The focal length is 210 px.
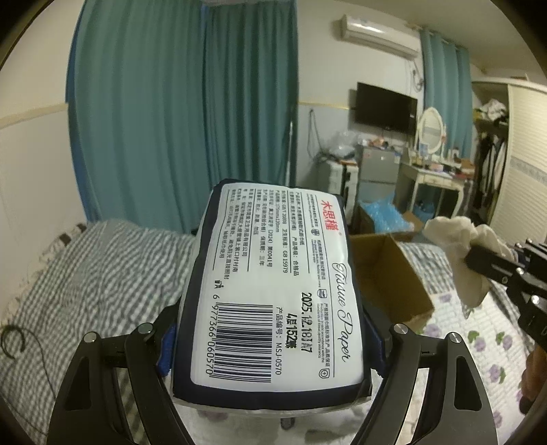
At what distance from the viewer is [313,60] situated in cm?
151.1

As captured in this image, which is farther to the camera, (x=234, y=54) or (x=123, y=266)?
(x=234, y=54)

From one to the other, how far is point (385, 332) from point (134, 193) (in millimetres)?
1217

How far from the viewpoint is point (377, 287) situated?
0.381m

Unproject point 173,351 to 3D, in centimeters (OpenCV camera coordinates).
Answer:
(-3.9, 4.8, 6.7)

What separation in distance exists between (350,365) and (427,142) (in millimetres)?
2519

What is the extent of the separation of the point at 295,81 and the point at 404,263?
6.577 ft

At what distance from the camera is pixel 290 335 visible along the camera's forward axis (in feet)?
0.230

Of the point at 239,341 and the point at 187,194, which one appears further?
the point at 187,194

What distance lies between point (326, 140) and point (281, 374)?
2105 mm

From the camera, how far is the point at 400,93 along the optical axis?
4.910 feet

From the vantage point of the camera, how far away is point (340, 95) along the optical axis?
65.28 inches

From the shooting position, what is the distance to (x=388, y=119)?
1.658m

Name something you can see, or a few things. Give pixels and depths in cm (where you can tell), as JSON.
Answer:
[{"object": "cream cloth", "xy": [458, 240]}, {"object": "open cardboard box", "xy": [390, 274], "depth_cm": 33.7}, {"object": "checked bedspread", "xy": [85, 274]}]

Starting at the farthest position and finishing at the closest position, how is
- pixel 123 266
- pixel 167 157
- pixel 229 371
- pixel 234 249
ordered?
pixel 167 157
pixel 123 266
pixel 234 249
pixel 229 371

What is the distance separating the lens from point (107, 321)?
269mm

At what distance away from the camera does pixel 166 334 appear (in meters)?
0.069

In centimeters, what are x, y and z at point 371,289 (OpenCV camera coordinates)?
(20.2, 12.0, 38.2)
